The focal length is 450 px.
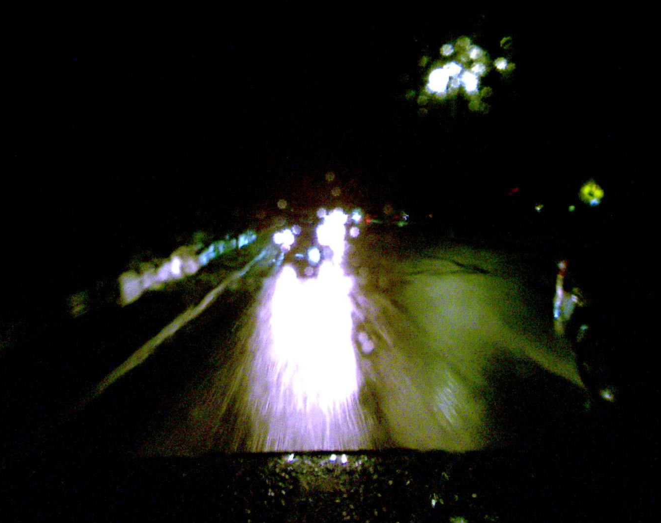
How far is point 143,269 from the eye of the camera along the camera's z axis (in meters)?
7.72

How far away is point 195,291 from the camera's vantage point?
359 inches

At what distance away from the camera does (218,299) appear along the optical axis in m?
9.17

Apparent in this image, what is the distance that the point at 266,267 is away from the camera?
47.6 feet

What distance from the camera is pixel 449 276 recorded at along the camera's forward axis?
12.1 meters

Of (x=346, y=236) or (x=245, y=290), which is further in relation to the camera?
(x=346, y=236)

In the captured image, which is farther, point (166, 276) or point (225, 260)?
point (225, 260)

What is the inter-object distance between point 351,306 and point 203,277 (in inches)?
166

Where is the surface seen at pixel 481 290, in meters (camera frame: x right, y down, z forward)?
(3.20, 0.61, 9.77)

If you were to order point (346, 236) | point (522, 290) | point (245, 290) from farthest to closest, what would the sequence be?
point (346, 236), point (245, 290), point (522, 290)

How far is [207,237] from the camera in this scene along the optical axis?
1286 cm

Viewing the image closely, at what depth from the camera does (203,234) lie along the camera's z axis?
40.7ft

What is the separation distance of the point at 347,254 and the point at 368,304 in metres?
10.2

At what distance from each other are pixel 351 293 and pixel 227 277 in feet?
11.4

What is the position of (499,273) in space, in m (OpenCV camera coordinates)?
(4.39, 0.31, 12.02)

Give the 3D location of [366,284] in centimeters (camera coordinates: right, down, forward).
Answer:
(85, 54, 1090)

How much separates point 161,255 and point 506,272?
8817 millimetres

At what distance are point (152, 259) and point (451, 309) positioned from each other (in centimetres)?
546

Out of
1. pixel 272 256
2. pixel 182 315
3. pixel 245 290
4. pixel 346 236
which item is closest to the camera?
pixel 182 315

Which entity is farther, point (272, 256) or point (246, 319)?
point (272, 256)

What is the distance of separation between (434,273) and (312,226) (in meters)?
5.48

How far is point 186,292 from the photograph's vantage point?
28.1 feet

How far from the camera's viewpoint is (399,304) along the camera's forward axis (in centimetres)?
844
